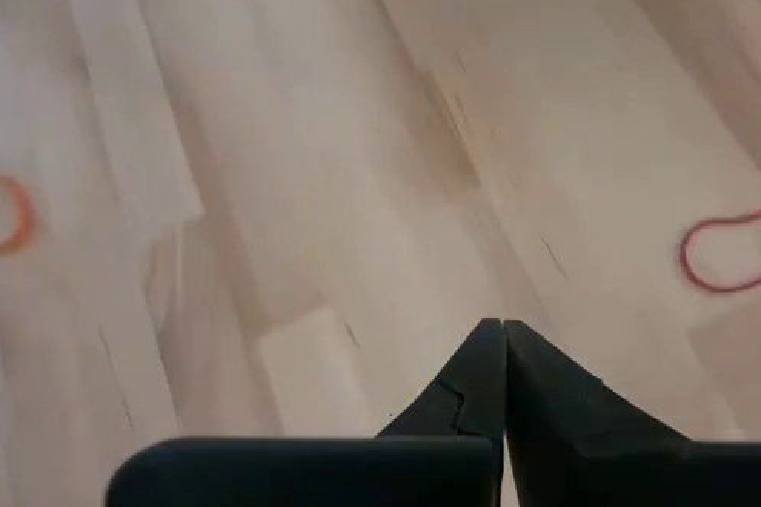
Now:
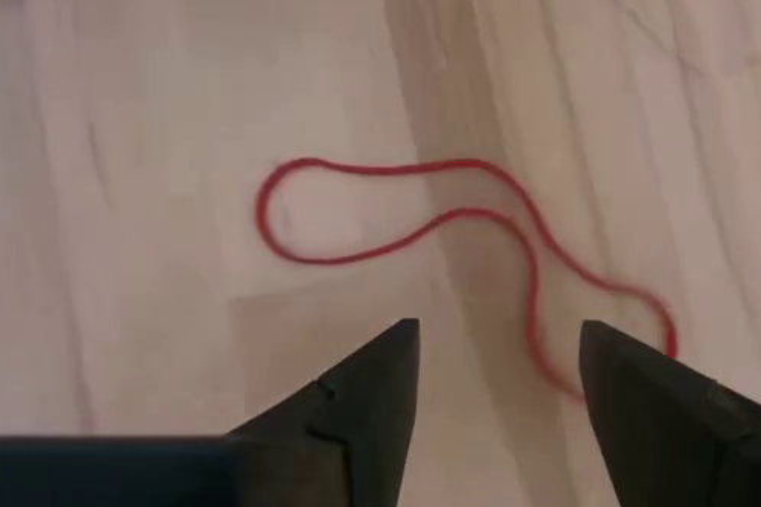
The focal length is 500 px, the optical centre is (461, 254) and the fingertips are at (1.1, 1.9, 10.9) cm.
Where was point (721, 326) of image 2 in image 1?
out of view
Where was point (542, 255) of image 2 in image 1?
out of view
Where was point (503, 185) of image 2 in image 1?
out of view
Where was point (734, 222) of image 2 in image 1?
out of view
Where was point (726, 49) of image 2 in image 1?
out of view
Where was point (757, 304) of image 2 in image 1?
out of view
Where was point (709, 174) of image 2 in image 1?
out of view
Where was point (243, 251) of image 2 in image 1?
[681, 295]
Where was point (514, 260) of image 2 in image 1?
out of view
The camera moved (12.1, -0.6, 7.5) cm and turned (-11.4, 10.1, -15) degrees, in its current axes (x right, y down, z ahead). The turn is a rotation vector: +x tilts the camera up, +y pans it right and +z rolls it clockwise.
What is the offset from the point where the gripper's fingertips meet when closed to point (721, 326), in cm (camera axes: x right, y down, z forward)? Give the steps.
In image 1: out of view, so can't triangulate
Depth: about 15.3 cm
Right of the camera = (x - centre x) * depth / focal length = (721 - 461) * 15.3 / 500 = 8.0 cm
Down from the camera = (y - centre y) * depth / focal length = (326 - 254) * 15.3 / 500 = 2.2 cm
From the fingertips = (right, down, depth) - fingertips = (8.0, 2.2, 15.3) - (1.1, 1.9, 10.9) = (6.9, 0.3, 4.4) cm
Between the fingers? no
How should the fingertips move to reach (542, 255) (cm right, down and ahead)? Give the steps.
In image 1: out of view, so can't triangulate
Depth: about 15.4 cm
Right of the camera = (x - centre x) * depth / focal length = (542 - 461) * 15.4 / 500 = 2.5 cm
Down from the camera = (y - centre y) * depth / focal length = (255 - 254) * 15.4 / 500 = 0.0 cm
From the fingertips = (right, down, depth) - fingertips = (2.5, 0.0, 15.4) - (1.1, 1.9, 10.9) = (1.4, -1.9, 4.5) cm
Between the fingers? no
